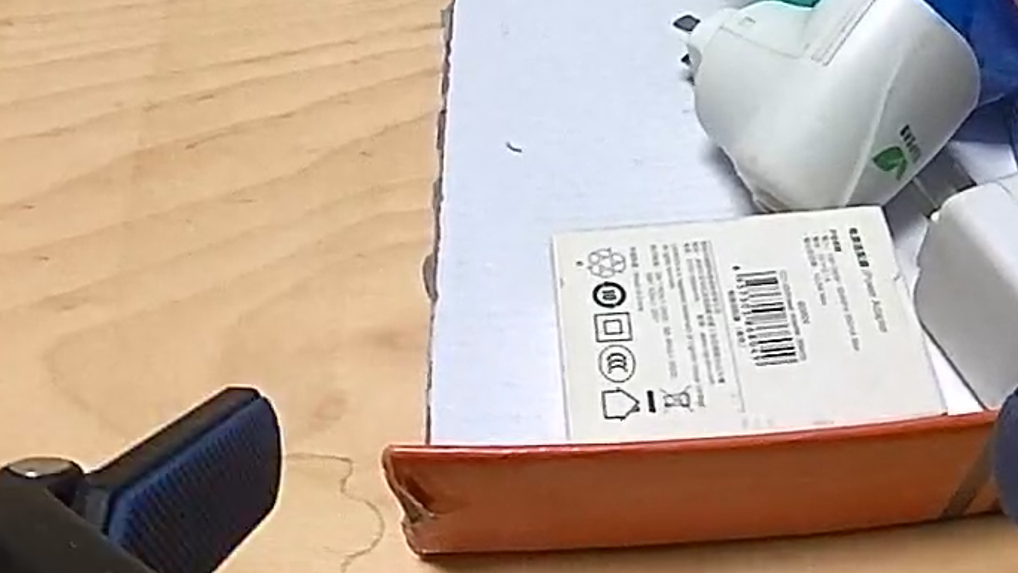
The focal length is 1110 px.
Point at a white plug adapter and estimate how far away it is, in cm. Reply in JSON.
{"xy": [832, 104], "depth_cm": 25.0}
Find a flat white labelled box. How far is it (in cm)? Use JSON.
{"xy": [735, 328], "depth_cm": 22.8}
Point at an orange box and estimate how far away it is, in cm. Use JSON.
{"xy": [691, 491], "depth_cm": 20.3}
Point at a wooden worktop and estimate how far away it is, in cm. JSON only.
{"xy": [51, 82], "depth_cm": 32.6}
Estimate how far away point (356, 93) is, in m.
0.32
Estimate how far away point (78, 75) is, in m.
0.33
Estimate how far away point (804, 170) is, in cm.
25.3
